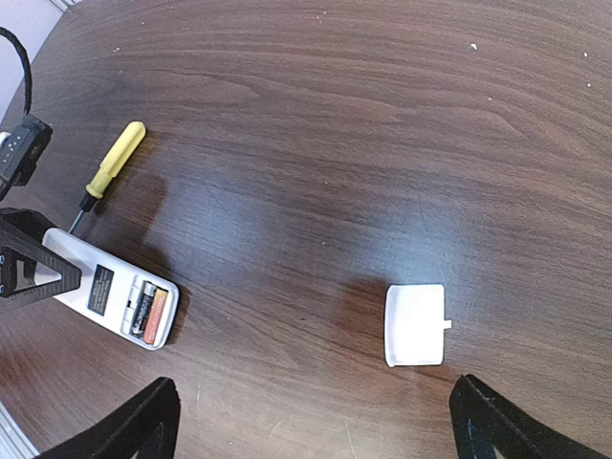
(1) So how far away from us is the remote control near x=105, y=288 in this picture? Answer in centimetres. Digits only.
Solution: 20.4
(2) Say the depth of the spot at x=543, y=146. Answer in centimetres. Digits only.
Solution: 18.4
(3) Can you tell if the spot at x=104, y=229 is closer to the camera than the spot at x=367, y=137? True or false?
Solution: False
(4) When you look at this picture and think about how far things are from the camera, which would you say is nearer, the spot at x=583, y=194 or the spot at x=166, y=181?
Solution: spot at x=583, y=194
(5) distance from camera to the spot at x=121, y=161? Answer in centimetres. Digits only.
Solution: 26.3
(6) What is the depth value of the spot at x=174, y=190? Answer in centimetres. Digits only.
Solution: 24.8
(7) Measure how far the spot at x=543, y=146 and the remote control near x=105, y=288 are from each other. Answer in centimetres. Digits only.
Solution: 33.3
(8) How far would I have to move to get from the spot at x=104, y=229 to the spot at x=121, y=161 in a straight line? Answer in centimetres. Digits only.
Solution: 6.5
